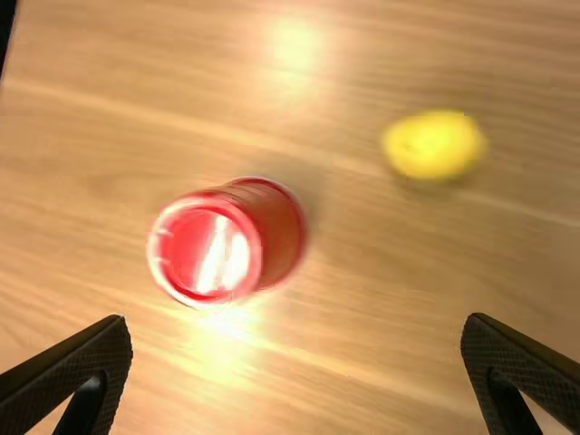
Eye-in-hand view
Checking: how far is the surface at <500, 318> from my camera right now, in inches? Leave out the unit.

10.9

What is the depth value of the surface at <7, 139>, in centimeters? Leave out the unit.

32.0

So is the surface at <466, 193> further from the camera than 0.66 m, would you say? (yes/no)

no

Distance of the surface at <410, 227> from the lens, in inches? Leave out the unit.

11.1

